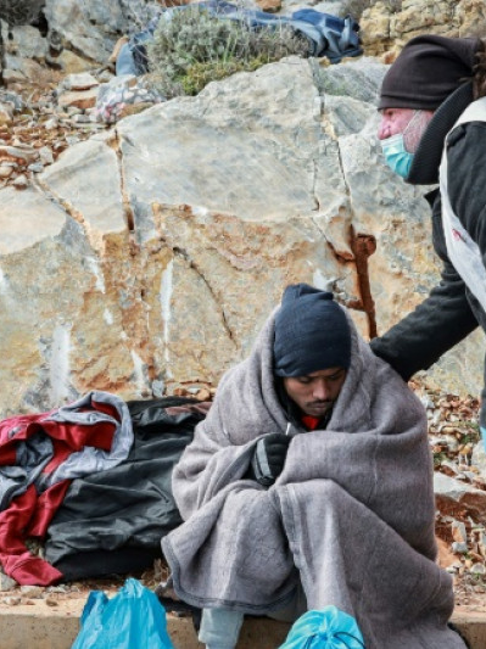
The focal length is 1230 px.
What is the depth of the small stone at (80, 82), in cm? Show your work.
Edge pixels: (60, 84), (97, 79)
Actual size ~ 22.4 cm
Size in pixels = sqrt((97 - 60)**2 + (84 - 79)**2) = 37 px
Distance = focal length * actual size / size in pixels = 1230 * 22.4 / 37 = 744.6 cm
